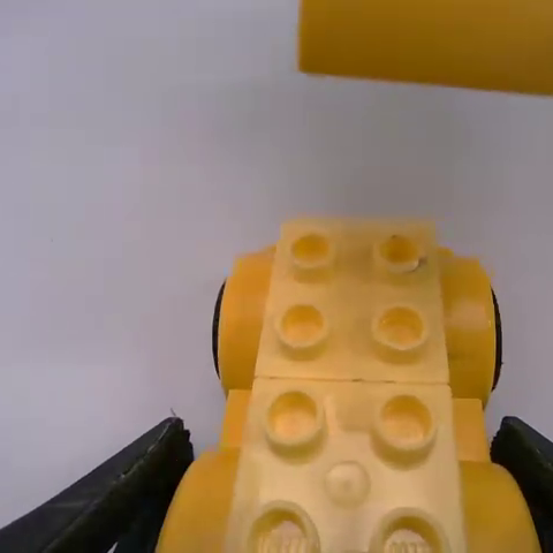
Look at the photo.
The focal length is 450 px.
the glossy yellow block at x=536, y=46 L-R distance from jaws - Right 1.9 cm
